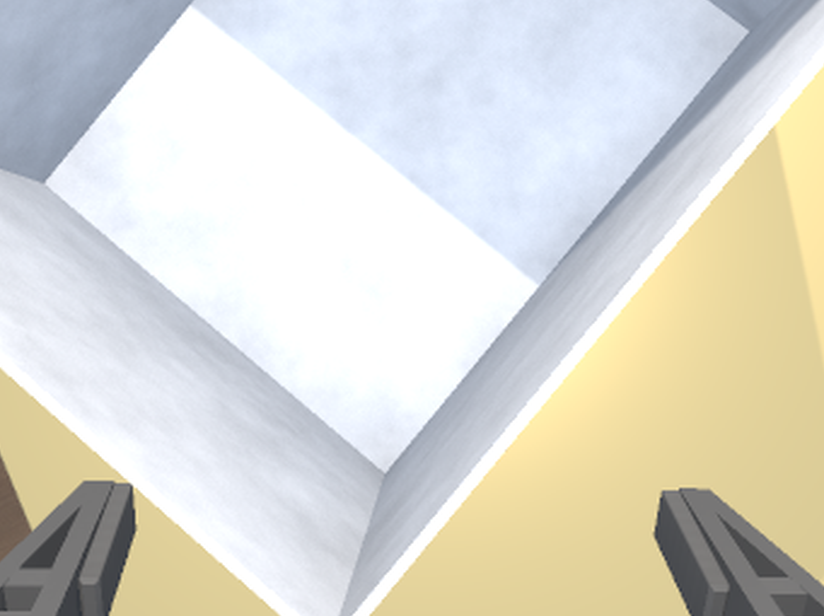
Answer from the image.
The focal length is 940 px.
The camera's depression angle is 88 degrees.
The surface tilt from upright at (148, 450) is 0 degrees.
